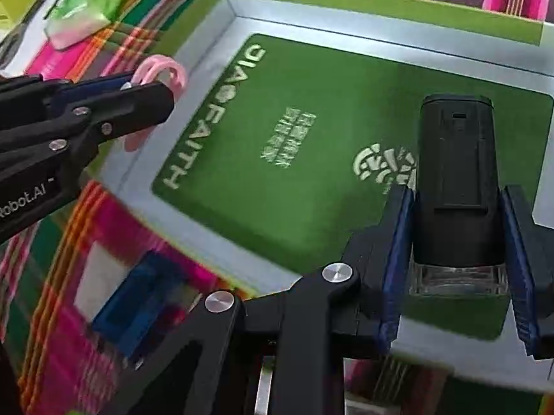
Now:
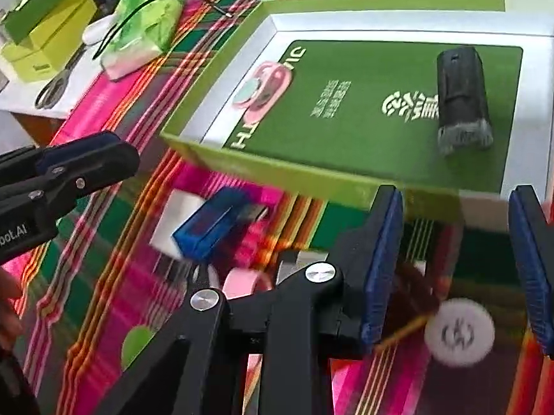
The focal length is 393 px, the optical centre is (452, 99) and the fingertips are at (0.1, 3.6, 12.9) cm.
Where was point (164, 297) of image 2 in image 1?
[99, 364]
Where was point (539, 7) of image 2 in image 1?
out of view
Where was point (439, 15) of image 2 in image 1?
[448, 33]
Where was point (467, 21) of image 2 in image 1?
[484, 47]
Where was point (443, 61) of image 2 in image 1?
[445, 117]
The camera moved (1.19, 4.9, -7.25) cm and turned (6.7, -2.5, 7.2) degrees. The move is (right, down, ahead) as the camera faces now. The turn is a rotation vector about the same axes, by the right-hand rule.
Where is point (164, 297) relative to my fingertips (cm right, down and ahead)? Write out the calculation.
Same point in image 1: (99, 364)
Lens distortion: too large to triangulate
Depth ≈ 16.2 cm
Right of the camera ≈ -16.8 cm
Down from the camera ≈ 11.6 cm
From the fingertips = (right, down, depth) - fingertips = (-16.8, 11.6, 16.2) - (0.1, 3.6, 12.9) = (-16.9, 8.0, 3.3) cm
Between the fingers? no
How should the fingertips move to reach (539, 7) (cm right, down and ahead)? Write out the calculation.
Same point in image 1: out of view, so can't triangulate
Depth ≈ 24.7 cm
Right of the camera ≈ 5.6 cm
Down from the camera ≈ -5.9 cm
From the fingertips = (right, down, depth) - fingertips = (5.6, -5.9, 24.7) - (0.1, 3.6, 12.9) = (5.5, -9.5, 11.8) cm
Between the fingers? no
